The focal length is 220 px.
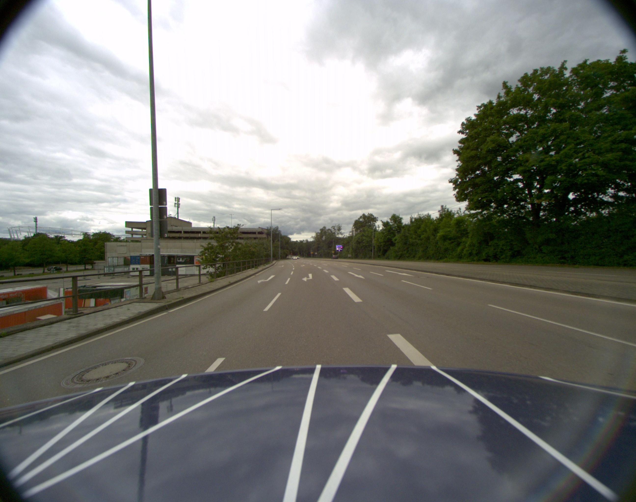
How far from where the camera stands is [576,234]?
1644 cm

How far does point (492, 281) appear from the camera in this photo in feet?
37.1

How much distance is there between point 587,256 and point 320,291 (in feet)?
65.7

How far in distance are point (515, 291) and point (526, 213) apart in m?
17.2

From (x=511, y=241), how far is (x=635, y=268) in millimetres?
8907

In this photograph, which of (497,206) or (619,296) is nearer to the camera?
(619,296)

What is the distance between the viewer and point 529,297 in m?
8.13

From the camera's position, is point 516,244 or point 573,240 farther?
point 516,244

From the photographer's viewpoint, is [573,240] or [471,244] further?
[471,244]

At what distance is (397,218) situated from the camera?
155 feet

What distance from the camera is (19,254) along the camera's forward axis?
65354 mm

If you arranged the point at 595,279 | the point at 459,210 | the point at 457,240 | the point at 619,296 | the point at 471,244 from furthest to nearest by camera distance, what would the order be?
the point at 459,210, the point at 457,240, the point at 471,244, the point at 595,279, the point at 619,296

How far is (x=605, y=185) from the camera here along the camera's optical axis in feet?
46.4

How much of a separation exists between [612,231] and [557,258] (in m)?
4.17

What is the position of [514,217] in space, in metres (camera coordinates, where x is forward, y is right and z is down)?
(21.61, 18.86, -3.54)

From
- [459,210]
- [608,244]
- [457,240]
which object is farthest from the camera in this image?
[459,210]

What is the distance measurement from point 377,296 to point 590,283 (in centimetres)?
1053

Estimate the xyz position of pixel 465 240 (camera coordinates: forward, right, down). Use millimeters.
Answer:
(26590, 17420, -1537)

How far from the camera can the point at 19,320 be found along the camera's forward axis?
14.8 meters

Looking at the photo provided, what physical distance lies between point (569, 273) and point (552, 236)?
4.65 m

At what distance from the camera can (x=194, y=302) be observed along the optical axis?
879 centimetres

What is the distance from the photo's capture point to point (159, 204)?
762 centimetres

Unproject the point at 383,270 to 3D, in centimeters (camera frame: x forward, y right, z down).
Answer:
(2212, 638, 165)
